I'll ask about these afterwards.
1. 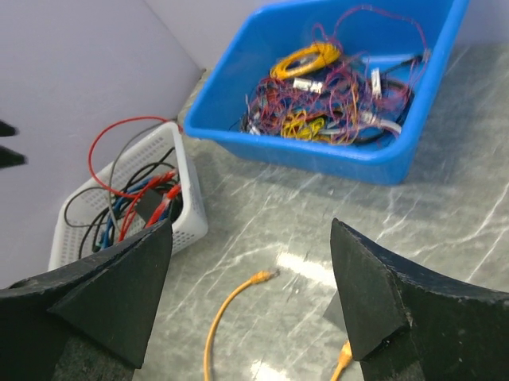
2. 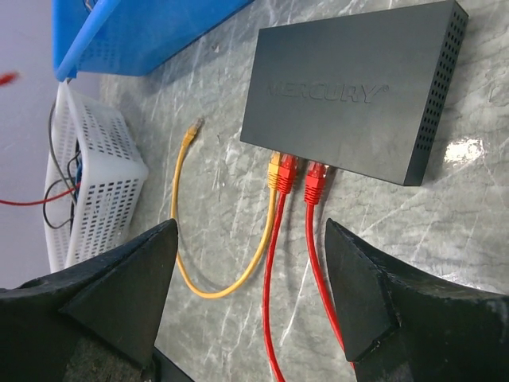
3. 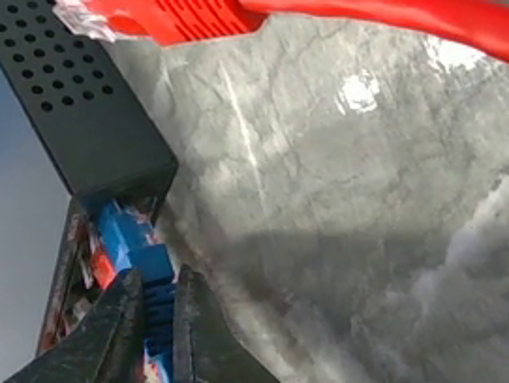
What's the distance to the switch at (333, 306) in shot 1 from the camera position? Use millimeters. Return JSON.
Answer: {"result_mm": 407}
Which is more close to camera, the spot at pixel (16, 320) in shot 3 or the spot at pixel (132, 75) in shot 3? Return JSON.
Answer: {"result": "spot at pixel (132, 75) in shot 3"}
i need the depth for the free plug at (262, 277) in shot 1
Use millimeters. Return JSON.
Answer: {"result_mm": 469}
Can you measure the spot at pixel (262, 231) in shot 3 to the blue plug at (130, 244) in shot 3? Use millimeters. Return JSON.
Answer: {"result_mm": 26}
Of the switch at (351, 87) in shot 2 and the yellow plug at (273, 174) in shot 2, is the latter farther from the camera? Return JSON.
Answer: {"result": true}
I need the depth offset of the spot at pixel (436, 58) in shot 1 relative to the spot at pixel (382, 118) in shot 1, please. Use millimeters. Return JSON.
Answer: {"result_mm": -125}
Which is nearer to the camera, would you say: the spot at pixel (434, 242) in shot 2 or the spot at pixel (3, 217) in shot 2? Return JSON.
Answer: {"result": "spot at pixel (434, 242) in shot 2"}
